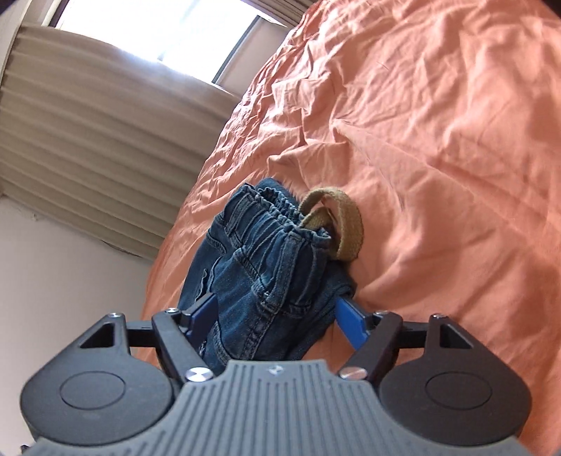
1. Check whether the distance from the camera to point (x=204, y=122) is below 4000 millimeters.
yes
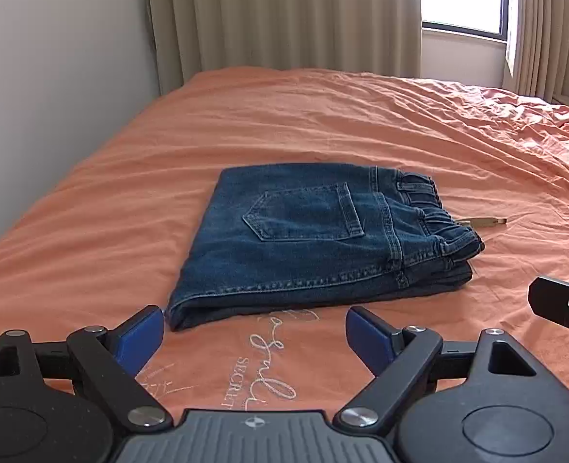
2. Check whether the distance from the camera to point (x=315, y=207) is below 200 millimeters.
no
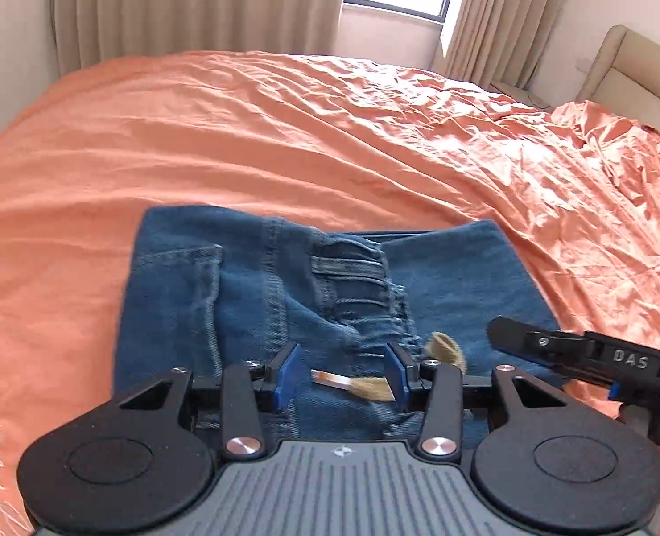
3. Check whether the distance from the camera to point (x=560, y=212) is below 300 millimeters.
no
